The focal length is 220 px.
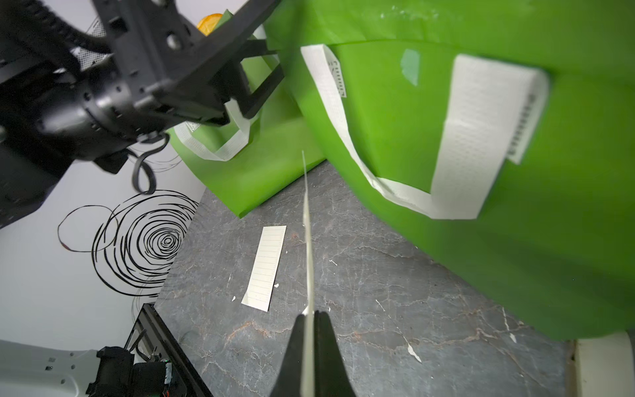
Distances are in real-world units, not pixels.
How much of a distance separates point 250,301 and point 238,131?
27.7 cm

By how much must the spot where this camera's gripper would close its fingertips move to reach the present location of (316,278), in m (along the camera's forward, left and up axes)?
(0.237, -0.007, -0.062)

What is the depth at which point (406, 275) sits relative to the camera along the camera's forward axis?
25.7 centimetres

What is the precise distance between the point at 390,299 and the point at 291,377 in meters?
0.23

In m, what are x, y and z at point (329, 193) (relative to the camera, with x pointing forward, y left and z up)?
(0.382, -0.031, 0.007)

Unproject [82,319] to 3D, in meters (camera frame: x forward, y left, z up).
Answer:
(0.594, 0.613, -0.306)

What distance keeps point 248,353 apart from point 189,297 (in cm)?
26.4

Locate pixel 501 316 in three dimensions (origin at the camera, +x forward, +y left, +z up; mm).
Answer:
(195, -168, -98)

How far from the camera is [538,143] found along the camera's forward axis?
0.224 feet

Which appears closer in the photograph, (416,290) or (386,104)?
(386,104)

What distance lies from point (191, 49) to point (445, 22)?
4.92 inches

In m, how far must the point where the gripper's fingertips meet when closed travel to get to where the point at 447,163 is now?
0.09

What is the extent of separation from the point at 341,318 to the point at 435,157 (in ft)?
0.80

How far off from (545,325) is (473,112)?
173mm

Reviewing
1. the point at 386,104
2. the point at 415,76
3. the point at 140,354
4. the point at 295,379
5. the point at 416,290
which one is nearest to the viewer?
the point at 295,379

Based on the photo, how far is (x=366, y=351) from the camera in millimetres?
251

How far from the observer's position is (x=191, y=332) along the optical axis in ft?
1.57

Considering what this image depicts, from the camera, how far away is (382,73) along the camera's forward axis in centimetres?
10.2

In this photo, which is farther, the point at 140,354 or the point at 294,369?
the point at 140,354

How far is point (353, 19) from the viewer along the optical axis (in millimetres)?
99

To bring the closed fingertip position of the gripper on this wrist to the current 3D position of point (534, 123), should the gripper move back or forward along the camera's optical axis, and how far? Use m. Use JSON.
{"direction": "back", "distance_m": 0.030}

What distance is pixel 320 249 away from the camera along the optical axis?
0.35 m

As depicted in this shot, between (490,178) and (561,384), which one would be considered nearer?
(490,178)

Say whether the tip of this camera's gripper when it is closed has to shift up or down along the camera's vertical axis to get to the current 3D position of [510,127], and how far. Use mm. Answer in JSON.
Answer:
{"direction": "up", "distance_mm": 71}

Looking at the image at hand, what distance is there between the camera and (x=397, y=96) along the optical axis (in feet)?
0.34

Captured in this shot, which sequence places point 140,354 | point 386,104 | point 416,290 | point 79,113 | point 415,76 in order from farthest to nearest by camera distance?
point 140,354 > point 416,290 > point 79,113 > point 386,104 > point 415,76

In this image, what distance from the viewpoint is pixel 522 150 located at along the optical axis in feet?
0.24
